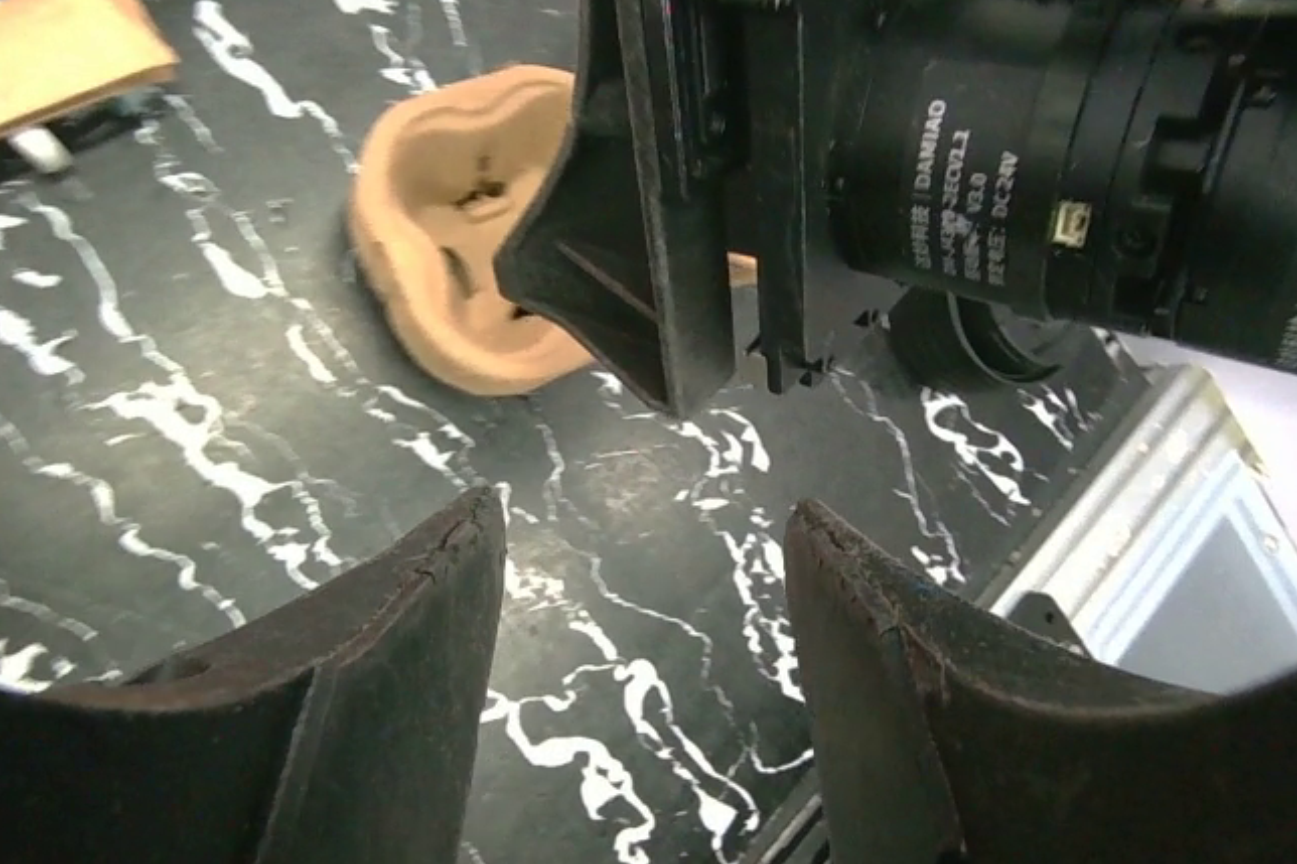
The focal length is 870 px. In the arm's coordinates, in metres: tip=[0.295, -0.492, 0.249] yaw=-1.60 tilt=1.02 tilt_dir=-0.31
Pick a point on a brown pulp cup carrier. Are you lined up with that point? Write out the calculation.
Brown pulp cup carrier: pixel (460, 150)
Going straight down, the gripper lands at: (416, 495)
Gap right in the picture: about 0.001 m
Gap up in the picture: about 0.123 m
Picture right, in the arm's axes = (cos(yaw), sin(yaw)) = (cos(-1.60), sin(-1.60)) = (-0.029, -1.000)
Picture up, in the arm's axes = (-sin(yaw), cos(yaw)) = (1.000, -0.029)
Move = gap right * picture right + gap up * picture up = 0.001 * (-0.029, -1.000) + 0.123 * (1.000, -0.029) = (0.123, -0.005) m
Goal = tip + move = (0.295, -0.492) + (0.123, -0.005) = (0.418, -0.497) m
Distance to move = sqrt(0.123^2 + (-0.005)^2) = 0.123 m
Lined up (within 0.02 m)? 0.123 >= 0.02, so no
